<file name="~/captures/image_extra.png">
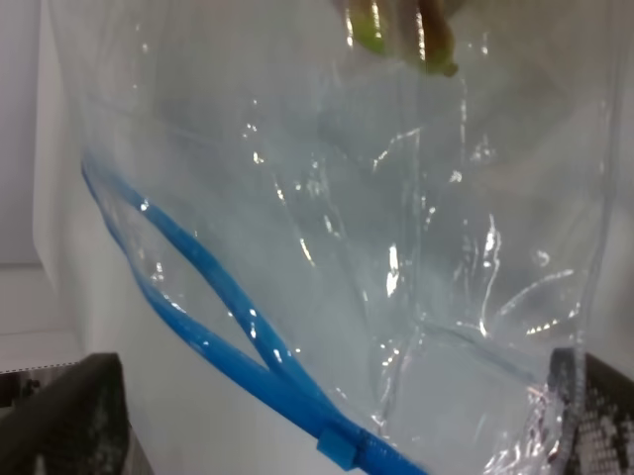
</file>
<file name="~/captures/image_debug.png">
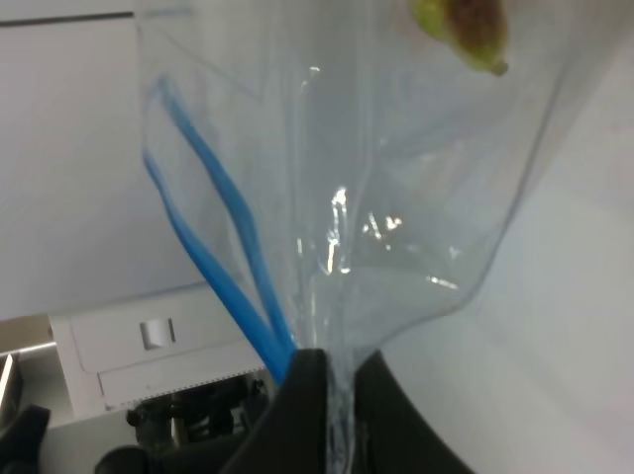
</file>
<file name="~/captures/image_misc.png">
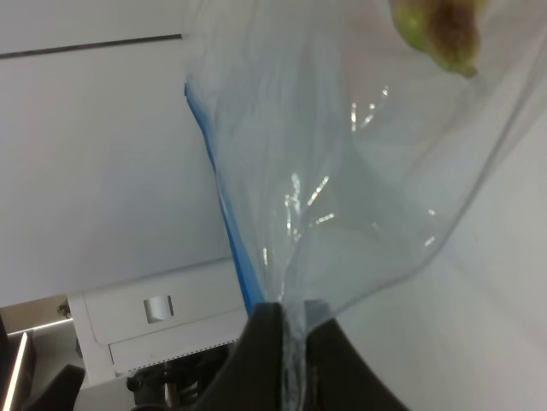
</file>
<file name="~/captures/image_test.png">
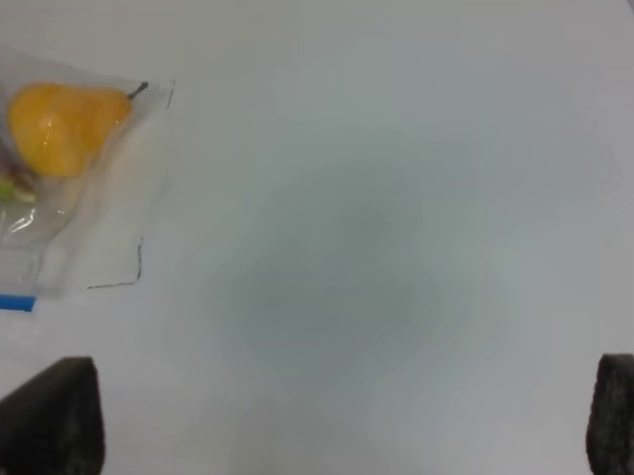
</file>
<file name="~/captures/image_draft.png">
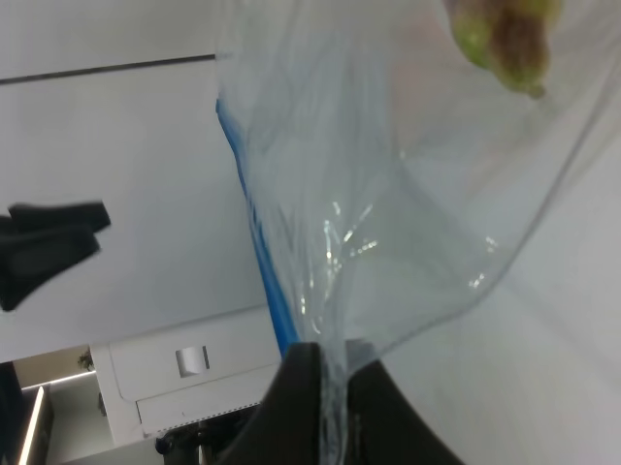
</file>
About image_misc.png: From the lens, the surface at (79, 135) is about 64.2 centimetres away.
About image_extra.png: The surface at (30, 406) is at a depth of 9.6 centimetres.
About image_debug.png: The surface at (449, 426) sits 25.6 centimetres from the camera.
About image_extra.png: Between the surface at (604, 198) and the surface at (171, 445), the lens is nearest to the surface at (604, 198).
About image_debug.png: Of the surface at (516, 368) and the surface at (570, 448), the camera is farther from the surface at (516, 368).
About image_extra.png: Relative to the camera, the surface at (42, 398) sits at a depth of 9.9 centimetres.
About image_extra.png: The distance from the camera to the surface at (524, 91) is 15.2 centimetres.
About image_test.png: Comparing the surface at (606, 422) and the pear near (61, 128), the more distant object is the pear near (61, 128).
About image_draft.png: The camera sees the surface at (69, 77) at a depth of 62.2 centimetres.
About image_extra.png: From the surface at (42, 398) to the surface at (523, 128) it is 12.3 centimetres.
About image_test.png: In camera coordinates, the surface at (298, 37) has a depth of 63.9 centimetres.
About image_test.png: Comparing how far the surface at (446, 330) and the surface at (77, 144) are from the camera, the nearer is the surface at (446, 330).
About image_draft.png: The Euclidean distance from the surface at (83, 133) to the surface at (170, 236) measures 16.8 centimetres.
